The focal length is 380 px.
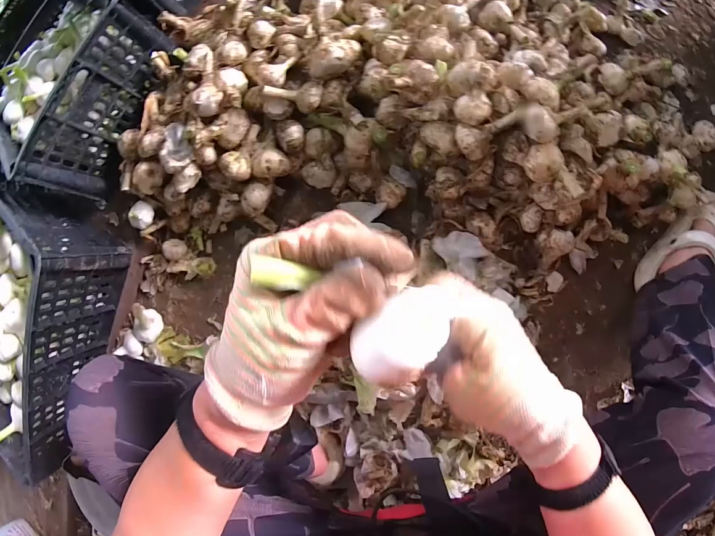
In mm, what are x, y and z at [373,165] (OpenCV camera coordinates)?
(19, -142, 517)

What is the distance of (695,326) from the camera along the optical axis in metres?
0.304

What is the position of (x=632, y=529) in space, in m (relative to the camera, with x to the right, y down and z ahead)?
(0.183, 0.182, 0.164)

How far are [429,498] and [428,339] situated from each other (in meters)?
0.260

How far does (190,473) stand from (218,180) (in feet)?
1.499

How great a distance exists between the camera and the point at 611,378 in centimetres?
50.0

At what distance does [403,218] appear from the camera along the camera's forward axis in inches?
22.14

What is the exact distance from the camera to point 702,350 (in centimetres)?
26.7

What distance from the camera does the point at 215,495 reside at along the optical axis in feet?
0.678

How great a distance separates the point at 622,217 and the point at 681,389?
352mm

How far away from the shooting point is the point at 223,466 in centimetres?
20.1

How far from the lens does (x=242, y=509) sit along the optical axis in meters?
0.277

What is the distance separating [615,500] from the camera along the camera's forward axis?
176 mm

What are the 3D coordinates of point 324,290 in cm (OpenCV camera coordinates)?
(-1.4, 0.9, 16.6)

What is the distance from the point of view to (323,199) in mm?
609

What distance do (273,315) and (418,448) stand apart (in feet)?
1.357

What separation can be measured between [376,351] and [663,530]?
1.004 feet

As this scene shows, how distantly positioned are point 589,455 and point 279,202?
55.1cm
